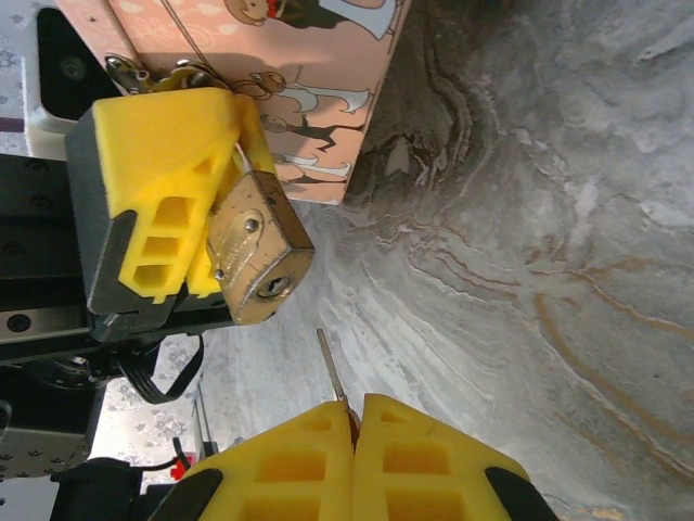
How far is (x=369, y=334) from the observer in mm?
192

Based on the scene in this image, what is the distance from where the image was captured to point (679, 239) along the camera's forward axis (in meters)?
0.082

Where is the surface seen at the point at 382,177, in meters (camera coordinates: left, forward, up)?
(-0.017, 0.208, 0.041)

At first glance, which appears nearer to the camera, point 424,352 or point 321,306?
point 424,352

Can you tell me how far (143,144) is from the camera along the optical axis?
104 mm

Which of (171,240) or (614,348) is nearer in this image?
(614,348)

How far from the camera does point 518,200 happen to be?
123mm

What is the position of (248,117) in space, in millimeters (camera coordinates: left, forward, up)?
(26, 112, 38)

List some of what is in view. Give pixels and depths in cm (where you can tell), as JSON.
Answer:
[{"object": "padlock", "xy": [258, 255], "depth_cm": 9.6}, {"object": "pink tin", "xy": [315, 99], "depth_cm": 12.7}, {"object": "key", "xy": [331, 367]}]

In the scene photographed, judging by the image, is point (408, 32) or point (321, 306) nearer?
point (408, 32)

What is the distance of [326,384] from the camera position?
22.6cm

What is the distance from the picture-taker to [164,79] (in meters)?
0.116

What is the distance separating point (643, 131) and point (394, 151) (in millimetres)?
119

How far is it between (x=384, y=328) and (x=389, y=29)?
4.58 inches

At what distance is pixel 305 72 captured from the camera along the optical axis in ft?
0.381

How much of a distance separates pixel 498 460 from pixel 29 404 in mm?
243

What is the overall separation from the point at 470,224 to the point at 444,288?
24 mm

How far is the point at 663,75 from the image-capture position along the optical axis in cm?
9.1
